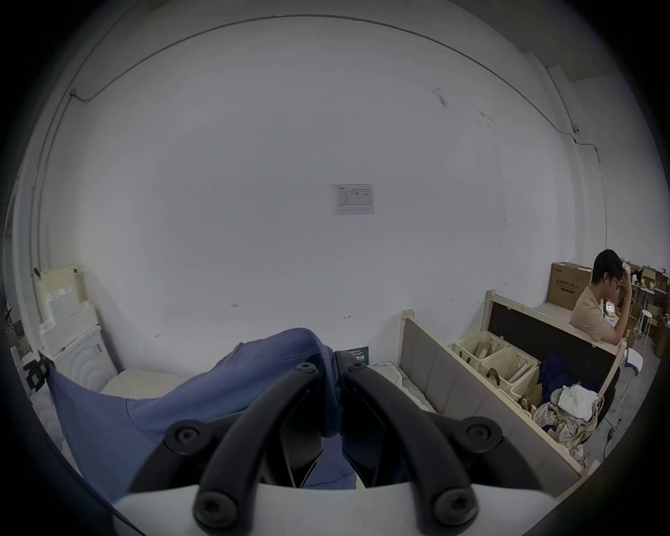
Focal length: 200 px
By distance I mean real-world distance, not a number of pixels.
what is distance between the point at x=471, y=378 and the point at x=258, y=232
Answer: ~1.101 m
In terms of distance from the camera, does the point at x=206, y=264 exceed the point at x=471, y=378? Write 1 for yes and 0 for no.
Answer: 1
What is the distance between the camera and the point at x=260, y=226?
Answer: ~0.927 m
